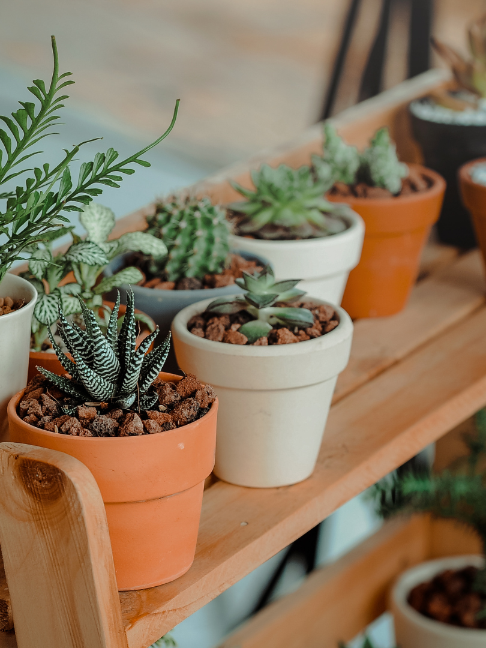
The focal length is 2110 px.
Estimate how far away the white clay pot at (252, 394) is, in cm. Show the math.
Edge pixels: (181, 311), (308, 476)
True span ≈ 10.7 cm
Span in the image = sqrt((308 - 181)^2 + (476 - 311)^2) = 208 px
Distance = focal length * true span / span in the image = 2110 * 10.7 / 208 = 108.5 cm
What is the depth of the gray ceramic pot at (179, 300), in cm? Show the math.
Edge pixels: (108, 264), (266, 264)
True span ≈ 8.7 cm
Span in the image = 266 - 108 = 158 px
Distance = focal length * true span / span in the image = 2110 * 8.7 / 158 = 116.2 cm
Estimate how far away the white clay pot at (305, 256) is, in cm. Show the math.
Edge pixels: (229, 240), (363, 240)
True span ≈ 7.8 cm
Span in the image = 363 - 229 = 134 px
Distance = focal length * true span / span in the image = 2110 * 7.8 / 134 = 122.8 cm
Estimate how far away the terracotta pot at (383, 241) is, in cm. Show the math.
Edge pixels: (433, 171), (352, 317)
True span ≈ 10.5 cm
Span in the image = sqrt((433 - 352)^2 + (317 - 171)^2) = 167 px
Distance = focal length * true span / span in the image = 2110 * 10.5 / 167 = 132.7 cm
